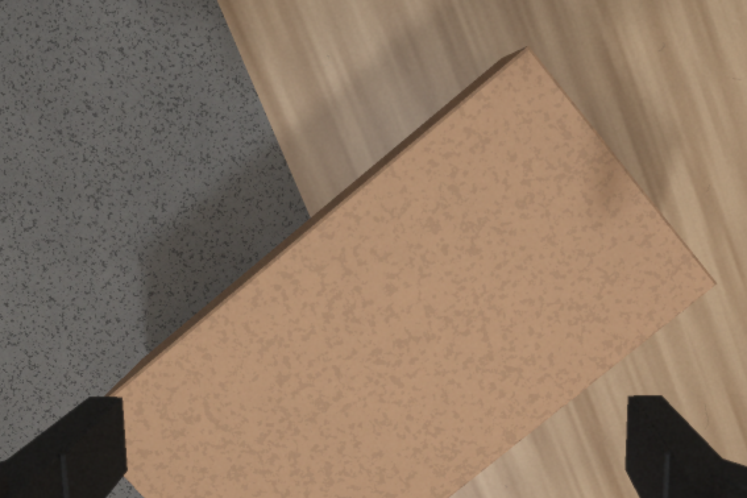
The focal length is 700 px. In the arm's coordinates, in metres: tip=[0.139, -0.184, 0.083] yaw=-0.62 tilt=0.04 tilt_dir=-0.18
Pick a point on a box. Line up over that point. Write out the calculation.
Box: at (415, 316)
Going straight down, the gripper lands at: (383, 339)
Gap right in the picture ≈ 0.008 m
Gap up in the picture ≈ 0.006 m
Picture right, in the arm's axes = (cos(yaw), sin(yaw)) = (cos(-0.62), sin(-0.62)) = (0.814, -0.581)
Picture up, in the arm's axes = (-sin(yaw), cos(yaw)) = (0.581, 0.814)
Move = gap right * picture right + gap up * picture up = 0.008 * (0.814, -0.581) + 0.006 * (0.581, 0.814) = (0.010, 0.000) m
Target = tip + move = (0.139, -0.184) + (0.010, 0.000) = (0.149, -0.184) m
Distance to move = sqrt(0.010^2 + 0.000^2) = 0.010 m
Already lined up (within 0.02 m)? 0.010 < 0.02, so yes
